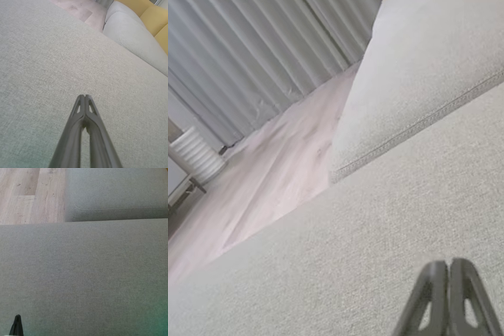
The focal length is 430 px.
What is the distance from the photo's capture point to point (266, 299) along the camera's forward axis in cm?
35.7

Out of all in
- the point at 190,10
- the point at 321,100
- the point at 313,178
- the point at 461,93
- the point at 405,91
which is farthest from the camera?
the point at 190,10

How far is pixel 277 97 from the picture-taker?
420.0 centimetres

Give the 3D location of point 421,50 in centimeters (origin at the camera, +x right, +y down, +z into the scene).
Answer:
(15.5, -21.0, 80.0)

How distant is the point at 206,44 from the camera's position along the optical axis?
4099 mm

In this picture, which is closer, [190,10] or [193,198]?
[193,198]

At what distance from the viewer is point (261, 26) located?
3957mm

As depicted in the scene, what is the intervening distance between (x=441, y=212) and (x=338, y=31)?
374.2cm

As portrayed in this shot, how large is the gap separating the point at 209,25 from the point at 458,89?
3741 mm

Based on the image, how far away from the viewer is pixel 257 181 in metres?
2.642

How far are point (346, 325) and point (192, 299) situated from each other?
27.9cm

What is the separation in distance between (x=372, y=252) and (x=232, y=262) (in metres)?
0.243

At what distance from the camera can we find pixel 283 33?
3948 millimetres

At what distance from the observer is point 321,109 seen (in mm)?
3147

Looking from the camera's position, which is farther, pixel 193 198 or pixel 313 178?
pixel 193 198

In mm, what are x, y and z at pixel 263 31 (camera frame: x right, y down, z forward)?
(-557, -1095, 3973)

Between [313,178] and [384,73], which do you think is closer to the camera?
[384,73]

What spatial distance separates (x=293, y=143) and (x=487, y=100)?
8.082 feet

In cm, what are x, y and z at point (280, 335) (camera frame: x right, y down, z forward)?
(-3.9, 11.6, 30.1)

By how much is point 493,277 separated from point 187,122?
4.224 meters

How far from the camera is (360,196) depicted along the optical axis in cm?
40.6

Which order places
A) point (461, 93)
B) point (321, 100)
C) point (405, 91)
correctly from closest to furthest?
1. point (461, 93)
2. point (405, 91)
3. point (321, 100)

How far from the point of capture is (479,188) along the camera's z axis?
0.922ft
